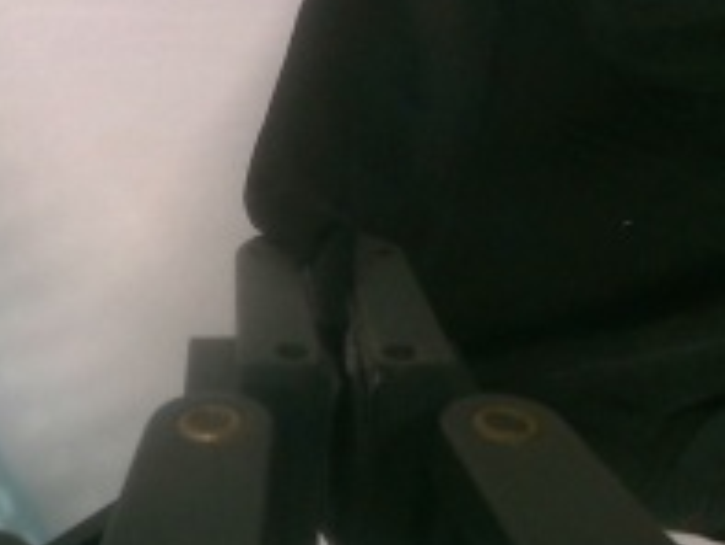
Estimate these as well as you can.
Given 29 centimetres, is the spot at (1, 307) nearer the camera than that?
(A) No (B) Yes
(B) Yes
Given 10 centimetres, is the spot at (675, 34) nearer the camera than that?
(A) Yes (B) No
(B) No
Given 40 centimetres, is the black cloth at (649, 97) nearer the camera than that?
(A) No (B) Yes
(B) Yes
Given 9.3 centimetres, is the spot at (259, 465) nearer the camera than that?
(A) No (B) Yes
(B) Yes
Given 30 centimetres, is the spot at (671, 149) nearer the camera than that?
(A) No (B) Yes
(B) Yes
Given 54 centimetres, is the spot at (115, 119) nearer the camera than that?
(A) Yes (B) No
(A) Yes
